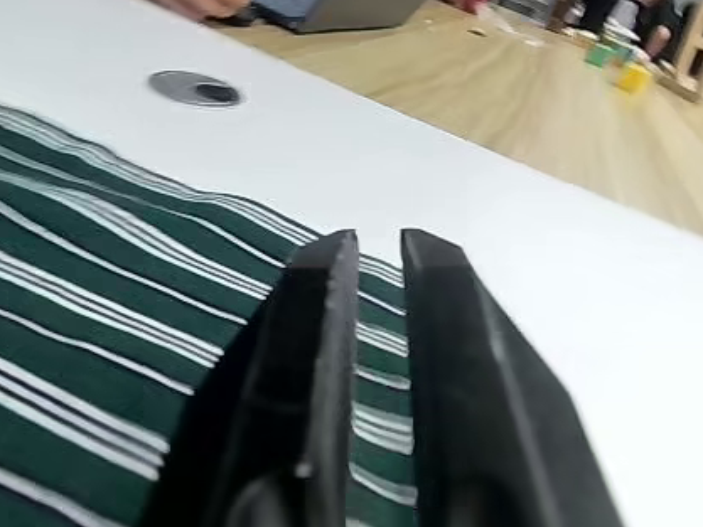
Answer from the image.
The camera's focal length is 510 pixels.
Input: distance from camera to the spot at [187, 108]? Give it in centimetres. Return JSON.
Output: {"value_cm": 32.3}
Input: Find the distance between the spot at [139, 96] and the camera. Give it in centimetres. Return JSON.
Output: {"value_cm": 31.8}
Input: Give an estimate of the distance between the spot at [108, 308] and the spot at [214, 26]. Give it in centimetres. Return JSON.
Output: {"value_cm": 41.1}
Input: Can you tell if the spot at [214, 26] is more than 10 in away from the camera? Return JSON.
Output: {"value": true}
